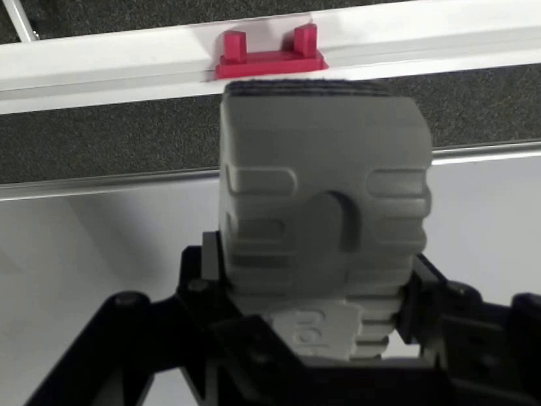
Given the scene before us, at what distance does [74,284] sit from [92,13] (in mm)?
1246

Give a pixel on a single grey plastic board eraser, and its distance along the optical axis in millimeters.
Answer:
[323,134], 125 millimeters

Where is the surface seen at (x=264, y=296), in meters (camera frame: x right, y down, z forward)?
(-0.002, 0.027, 0.139)

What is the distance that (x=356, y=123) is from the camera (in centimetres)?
12.6

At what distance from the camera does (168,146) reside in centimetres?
194.1

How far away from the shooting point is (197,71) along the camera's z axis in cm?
69.7

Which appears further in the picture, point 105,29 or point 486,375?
point 105,29

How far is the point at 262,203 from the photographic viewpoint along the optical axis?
12.6cm

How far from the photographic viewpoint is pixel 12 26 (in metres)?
1.424

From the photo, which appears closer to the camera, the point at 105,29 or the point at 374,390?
the point at 374,390

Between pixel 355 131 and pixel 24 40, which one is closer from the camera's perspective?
pixel 355 131

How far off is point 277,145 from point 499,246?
422 mm

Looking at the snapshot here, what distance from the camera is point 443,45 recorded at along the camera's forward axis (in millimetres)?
721

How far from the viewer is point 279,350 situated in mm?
95

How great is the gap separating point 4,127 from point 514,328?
2023mm

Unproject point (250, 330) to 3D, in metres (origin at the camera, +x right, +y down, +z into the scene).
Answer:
(-0.004, 0.027, 0.101)

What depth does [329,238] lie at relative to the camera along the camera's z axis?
0.134 m

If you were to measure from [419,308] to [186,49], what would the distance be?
0.609 metres
